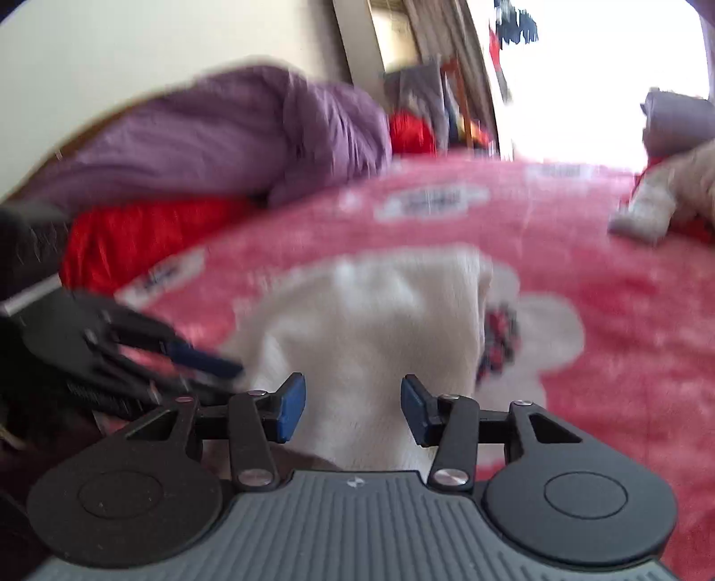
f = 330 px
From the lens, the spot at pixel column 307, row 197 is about 79.3 cm away.
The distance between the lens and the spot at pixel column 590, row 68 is 189.9 cm.
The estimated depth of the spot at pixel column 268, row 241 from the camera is 57.8 cm.
